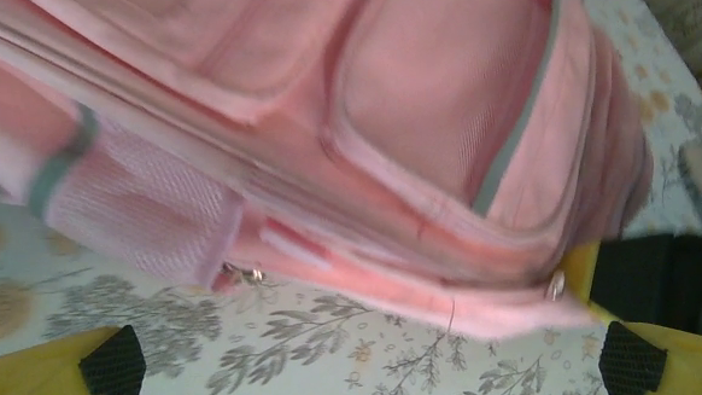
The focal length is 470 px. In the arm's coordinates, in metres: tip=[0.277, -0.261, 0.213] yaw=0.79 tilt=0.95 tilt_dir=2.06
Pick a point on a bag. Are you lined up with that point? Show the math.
Bag: at (455, 103)
Where the gripper would land if it went straight down: (230, 380)
Error right in the picture ≈ 0.085 m
Error up in the picture ≈ 0.129 m
Picture right, in the arm's axes = (cos(yaw), sin(yaw)) = (cos(0.79), sin(0.79)) = (0.704, 0.710)
Picture up, in the arm's axes = (-sin(yaw), cos(yaw)) = (-0.710, 0.704)
Move = error right × picture right + error up × picture up = 0.085 × (0.704, 0.710) + 0.129 × (-0.710, 0.704) = (-0.032, 0.151) m
Target = tip + move = (0.277, -0.261) + (-0.032, 0.151) = (0.245, -0.110) m
Length of the move = √((-0.032)² + 0.151²) = 0.154 m
Lined up (within 0.02 m)? 0.154 ≥ 0.02, so no
